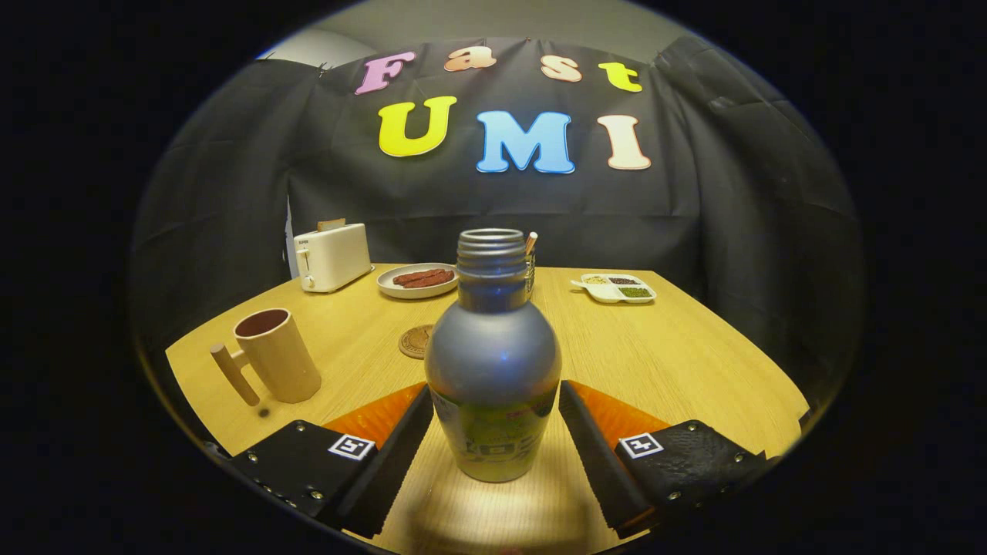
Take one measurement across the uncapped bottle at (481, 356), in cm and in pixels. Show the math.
Real size ~ 5.6 cm
Opposite edges: (425, 356), (560, 356)
Size in pixels = 560 - 425 = 135 px
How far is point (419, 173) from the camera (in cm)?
74.9
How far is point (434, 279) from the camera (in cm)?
52.3
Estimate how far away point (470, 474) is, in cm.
12.4
